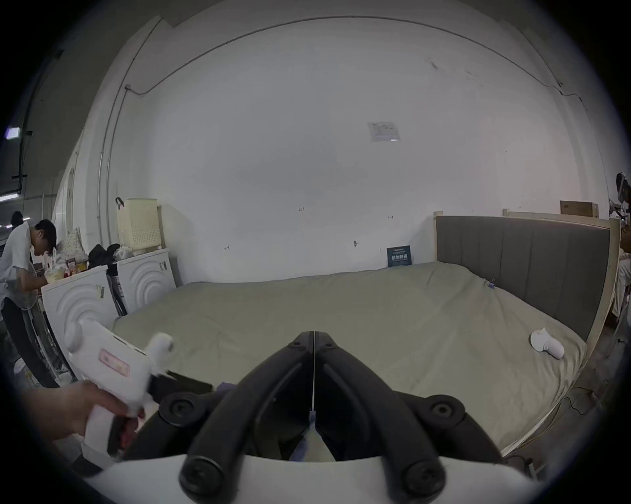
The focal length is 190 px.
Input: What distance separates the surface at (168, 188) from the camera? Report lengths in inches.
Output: Around 53.7 in.
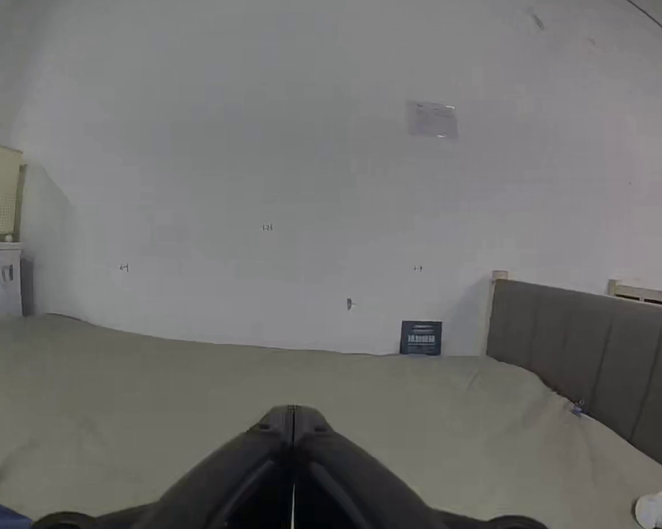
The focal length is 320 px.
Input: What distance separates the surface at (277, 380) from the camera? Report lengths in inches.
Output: Around 34.2 in.
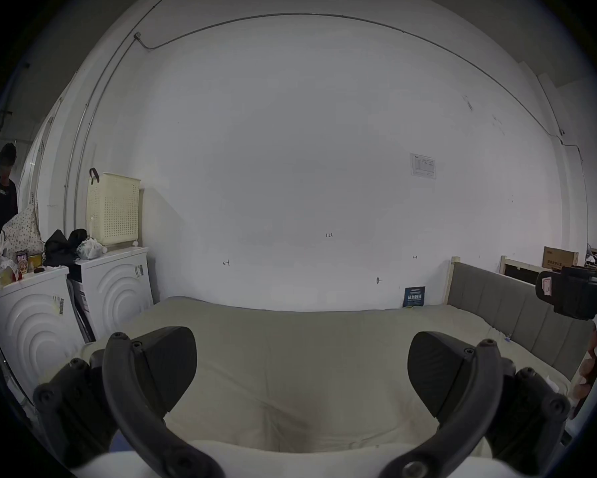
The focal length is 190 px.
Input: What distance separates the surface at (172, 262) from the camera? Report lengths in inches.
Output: Around 46.1 in.
